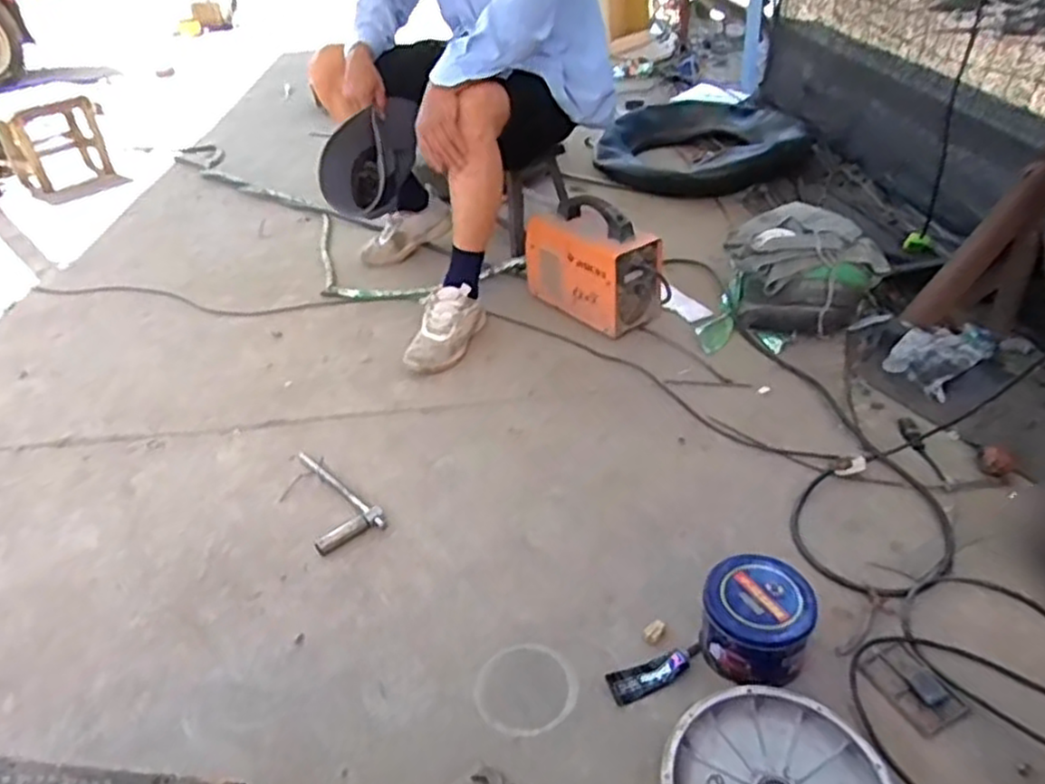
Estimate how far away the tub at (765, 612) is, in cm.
85.9
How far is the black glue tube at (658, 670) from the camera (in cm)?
86.1
